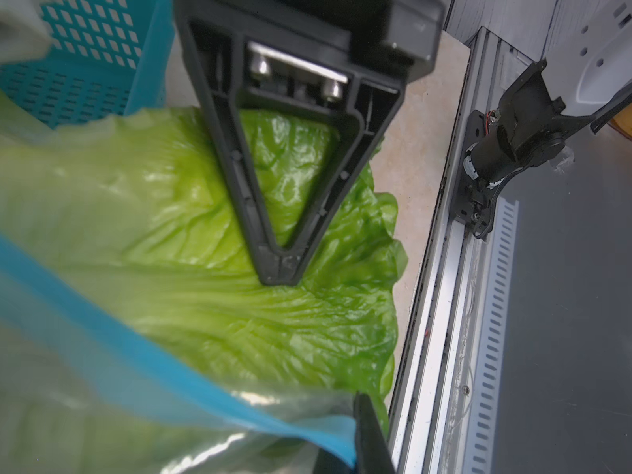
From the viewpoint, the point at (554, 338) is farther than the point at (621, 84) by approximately 117 mm.
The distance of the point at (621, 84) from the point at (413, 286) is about 267 mm.
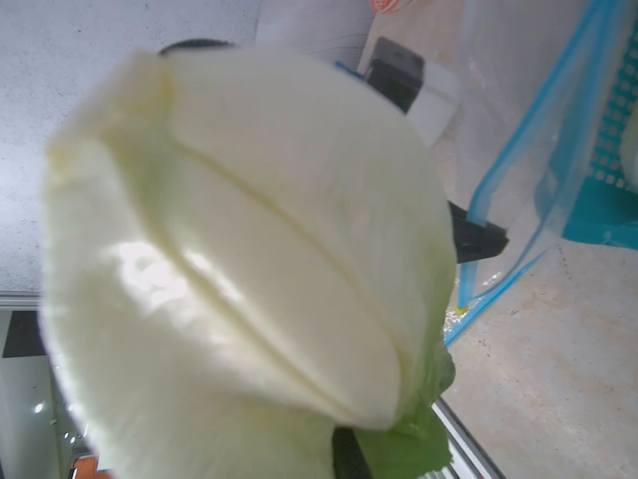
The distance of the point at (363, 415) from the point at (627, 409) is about 306 mm.
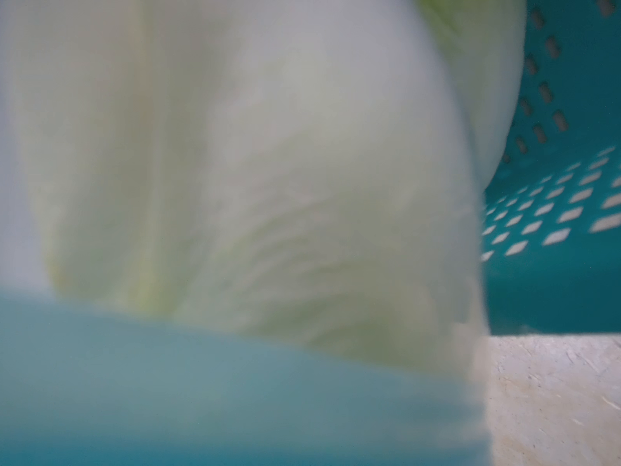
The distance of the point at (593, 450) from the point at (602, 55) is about 192 mm.
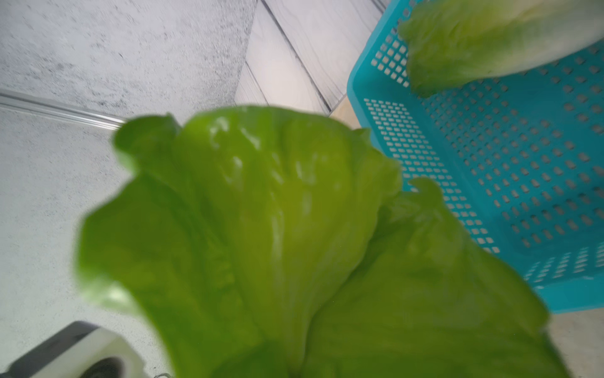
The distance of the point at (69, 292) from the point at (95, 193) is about 220 mm.
